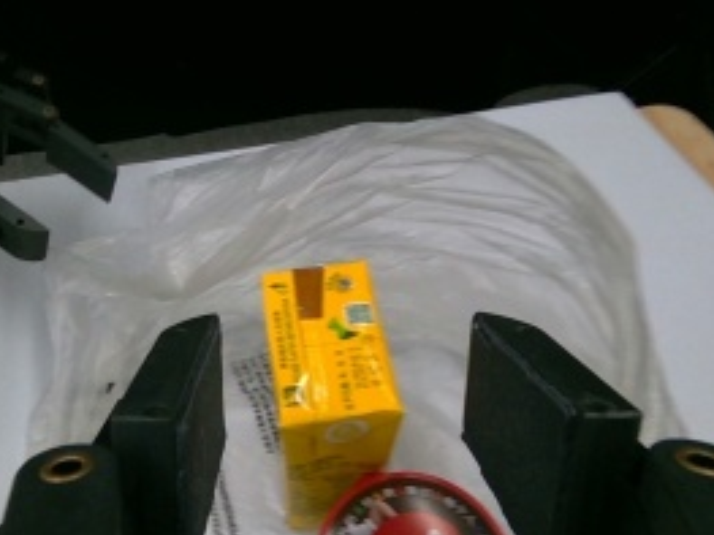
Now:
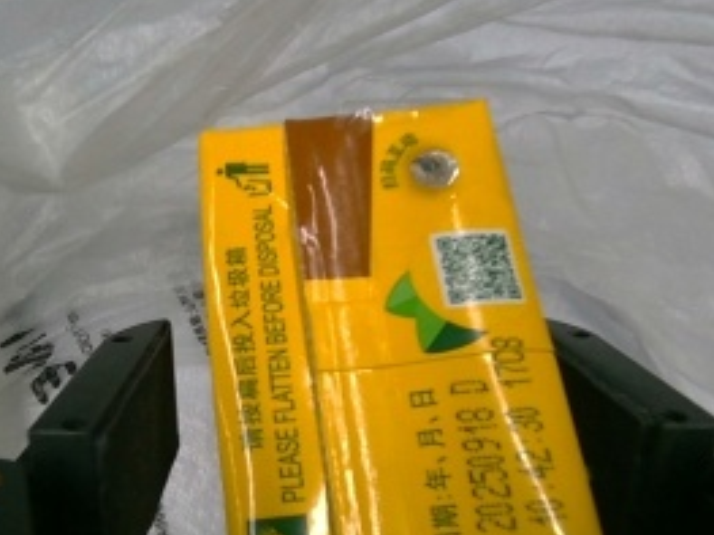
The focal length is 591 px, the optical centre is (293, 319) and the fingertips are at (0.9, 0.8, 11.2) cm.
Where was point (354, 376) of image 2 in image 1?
[317, 347]
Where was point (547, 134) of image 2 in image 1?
[416, 268]
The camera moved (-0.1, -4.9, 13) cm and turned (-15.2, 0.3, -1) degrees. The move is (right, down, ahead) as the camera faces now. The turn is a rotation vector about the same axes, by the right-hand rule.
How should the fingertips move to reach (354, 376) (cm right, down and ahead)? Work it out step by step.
In image 1: (317, 347)
Lens distortion: small
Corrected for the turn = (317, 347) rotated by (15.2, -0.3, 1) degrees = (315, 189)
Disparity in y = 189 - 376 = -187 px
Pixels from centre = 189 - 319 = -130 px
Depth = (focal length * move down - pixels from centre * move ahead) / disparity = (591 * (-4.9) - (-130) * 13) / (-187) = (-2895.9 - (-1690)) / (-187) = -1205.9 / (-187) = 6.4 cm
Right of the camera = (x - centre x) * depth / focal length = (354 - 293) * 6.4 / 591 = 0.7 cm
Down from the camera = (y - centre y) * depth / focal length = (376 - 319) * 6.4 / 591 = 0.6 cm
Offset = (right, down, depth) - fingertips = (0.7, 0.6, 6.4) - (0.9, 0.8, 11.2) = (-0.2, -0.2, -4.8) cm
If I closed now, would that point be between the fingertips? maybe
